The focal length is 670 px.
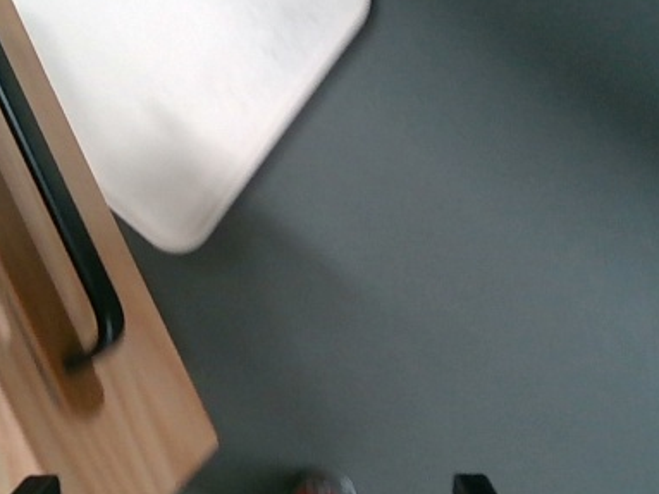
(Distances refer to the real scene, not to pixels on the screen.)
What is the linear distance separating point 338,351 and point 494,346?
0.397ft

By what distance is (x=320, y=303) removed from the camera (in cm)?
53.1

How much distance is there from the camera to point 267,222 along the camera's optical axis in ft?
1.74

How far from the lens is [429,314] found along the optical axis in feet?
1.70

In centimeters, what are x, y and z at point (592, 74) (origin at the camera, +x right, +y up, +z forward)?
(18.4, 12.1, 47.7)

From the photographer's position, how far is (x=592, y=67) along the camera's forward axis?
1.562 feet

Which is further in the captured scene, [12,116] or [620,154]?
[620,154]

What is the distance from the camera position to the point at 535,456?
1.693 feet

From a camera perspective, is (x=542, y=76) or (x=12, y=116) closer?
(x=12, y=116)

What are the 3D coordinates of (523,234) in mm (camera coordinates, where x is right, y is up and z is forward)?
(143, 9, 498)

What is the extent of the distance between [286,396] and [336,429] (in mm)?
49

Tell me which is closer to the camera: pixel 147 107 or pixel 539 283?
pixel 539 283

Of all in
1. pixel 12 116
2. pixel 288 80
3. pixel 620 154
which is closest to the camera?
pixel 12 116

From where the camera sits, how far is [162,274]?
55.1cm

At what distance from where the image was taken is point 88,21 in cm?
53.2

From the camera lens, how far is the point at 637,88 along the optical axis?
18.62 inches

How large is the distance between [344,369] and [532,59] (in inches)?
10.70

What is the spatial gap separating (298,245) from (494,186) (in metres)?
0.16

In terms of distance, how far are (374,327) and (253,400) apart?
0.12 metres

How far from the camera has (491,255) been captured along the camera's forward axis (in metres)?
0.50

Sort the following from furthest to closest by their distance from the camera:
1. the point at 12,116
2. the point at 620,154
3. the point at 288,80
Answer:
the point at 288,80, the point at 620,154, the point at 12,116

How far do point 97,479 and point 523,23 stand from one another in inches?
16.01

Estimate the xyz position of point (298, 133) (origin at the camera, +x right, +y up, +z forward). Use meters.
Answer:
(-0.024, 0.088, 0.517)
